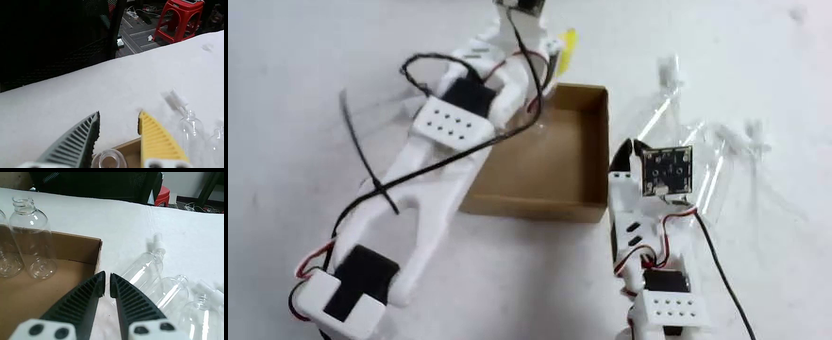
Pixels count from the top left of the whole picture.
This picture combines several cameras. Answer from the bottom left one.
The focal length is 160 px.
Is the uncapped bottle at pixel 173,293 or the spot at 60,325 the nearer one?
The spot at 60,325.
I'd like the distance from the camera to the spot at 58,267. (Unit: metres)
0.257 m.
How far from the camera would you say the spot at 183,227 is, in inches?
15.2 in.
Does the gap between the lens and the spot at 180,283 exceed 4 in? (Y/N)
Y.
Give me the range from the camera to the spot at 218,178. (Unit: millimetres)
1534 mm.
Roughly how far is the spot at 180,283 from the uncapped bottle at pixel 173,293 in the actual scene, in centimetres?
2.6 cm.
